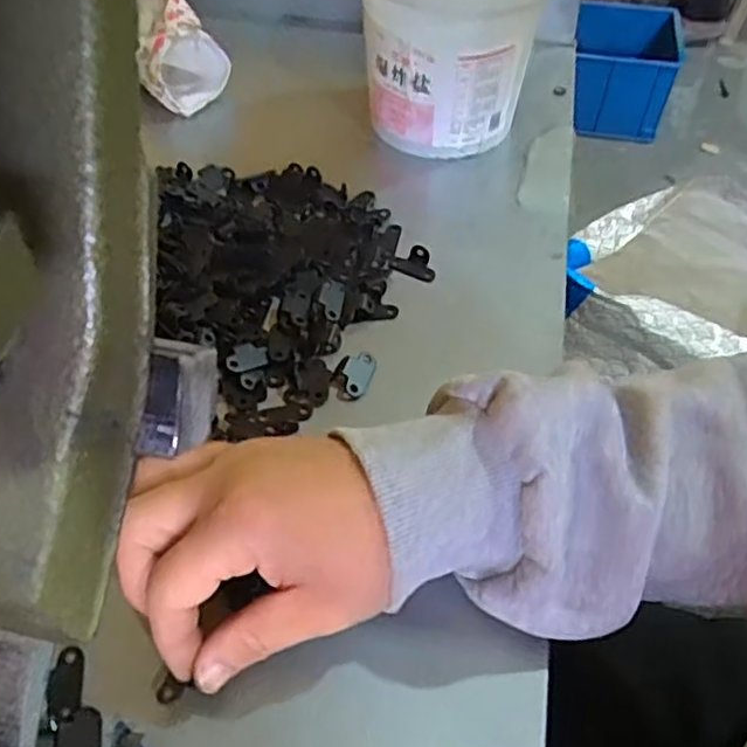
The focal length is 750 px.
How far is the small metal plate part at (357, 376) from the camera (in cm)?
39.3
